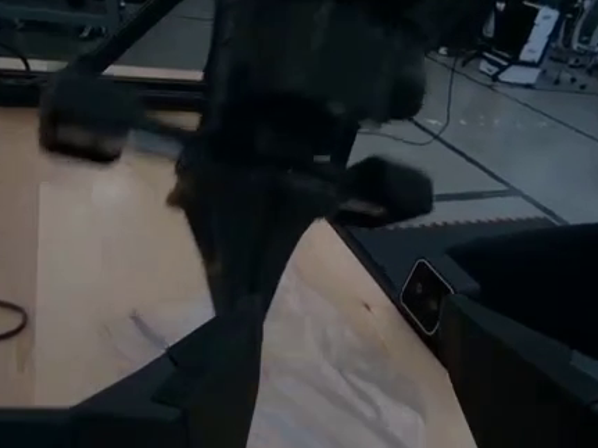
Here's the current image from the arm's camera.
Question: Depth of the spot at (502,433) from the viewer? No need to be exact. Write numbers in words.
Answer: eight centimetres

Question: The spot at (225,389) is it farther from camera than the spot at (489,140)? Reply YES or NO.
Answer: NO

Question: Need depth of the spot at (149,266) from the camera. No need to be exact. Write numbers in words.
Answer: thirty-four centimetres

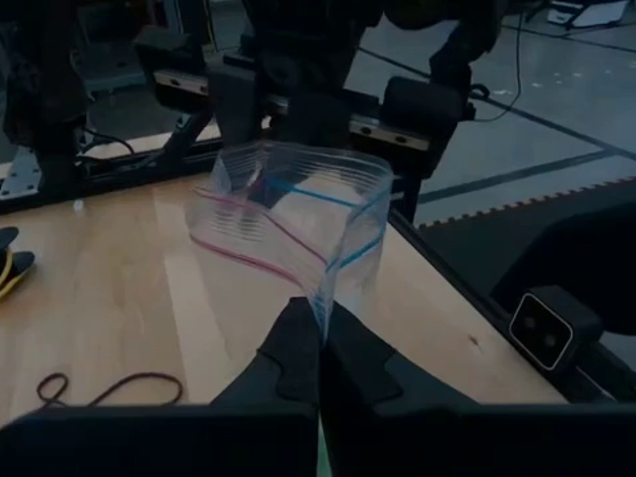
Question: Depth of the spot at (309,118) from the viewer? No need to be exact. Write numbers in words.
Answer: twenty-three centimetres

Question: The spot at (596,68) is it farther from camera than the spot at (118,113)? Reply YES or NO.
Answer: YES

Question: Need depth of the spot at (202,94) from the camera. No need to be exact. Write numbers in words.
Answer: twenty-seven centimetres

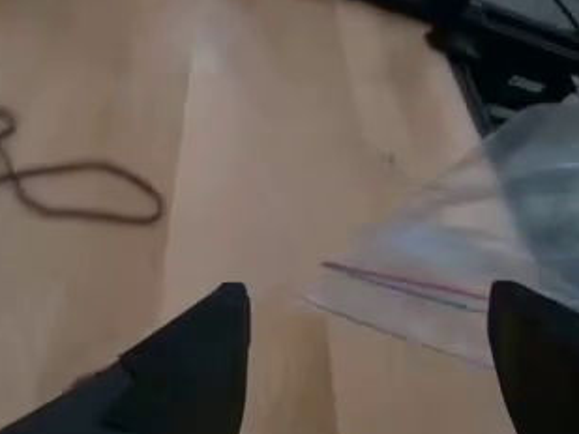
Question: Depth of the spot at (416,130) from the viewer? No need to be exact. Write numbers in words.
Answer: forty-eight centimetres

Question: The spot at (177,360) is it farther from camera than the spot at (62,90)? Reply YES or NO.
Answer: NO

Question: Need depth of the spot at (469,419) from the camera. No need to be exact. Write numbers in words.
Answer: thirty-one centimetres

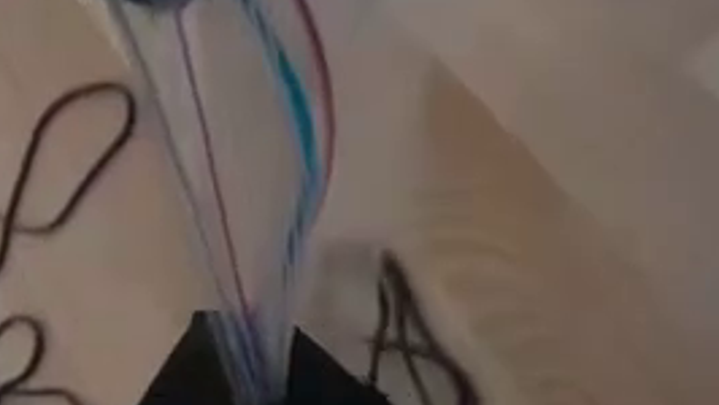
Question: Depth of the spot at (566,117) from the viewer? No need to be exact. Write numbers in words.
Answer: twenty-six centimetres

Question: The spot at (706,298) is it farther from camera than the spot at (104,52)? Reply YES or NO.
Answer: NO

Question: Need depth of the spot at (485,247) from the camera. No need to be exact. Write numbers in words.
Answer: twenty-six centimetres

